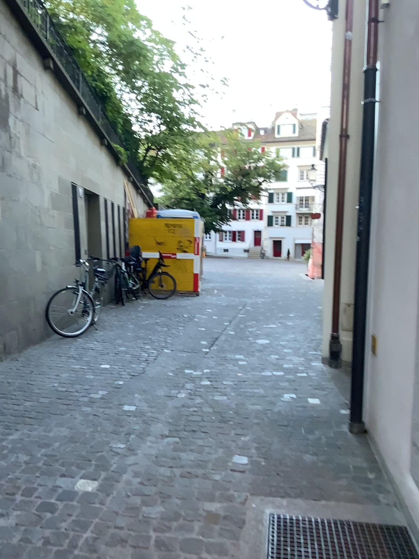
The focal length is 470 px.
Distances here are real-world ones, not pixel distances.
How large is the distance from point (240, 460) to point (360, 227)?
5.70 feet

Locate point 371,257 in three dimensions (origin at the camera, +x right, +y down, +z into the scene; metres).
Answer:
(1.08, -0.10, 3.11)

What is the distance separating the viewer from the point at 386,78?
286cm

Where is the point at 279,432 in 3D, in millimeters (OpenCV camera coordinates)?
(500, 1124, 3289)

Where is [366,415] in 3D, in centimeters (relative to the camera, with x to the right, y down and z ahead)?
(110, 98, 323)

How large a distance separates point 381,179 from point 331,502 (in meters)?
1.93

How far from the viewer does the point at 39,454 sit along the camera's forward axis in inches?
112

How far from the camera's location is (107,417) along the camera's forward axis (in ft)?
11.5

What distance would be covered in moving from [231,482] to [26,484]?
3.64 feet

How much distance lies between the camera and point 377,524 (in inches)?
87.7

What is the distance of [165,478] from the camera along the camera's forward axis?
262 centimetres

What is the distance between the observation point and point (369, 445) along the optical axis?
3053 millimetres

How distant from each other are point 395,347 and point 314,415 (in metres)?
1.29

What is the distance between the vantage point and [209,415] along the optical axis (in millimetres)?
3637

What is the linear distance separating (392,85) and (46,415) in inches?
128

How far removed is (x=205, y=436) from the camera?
10.5 feet

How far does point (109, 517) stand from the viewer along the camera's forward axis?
7.31ft
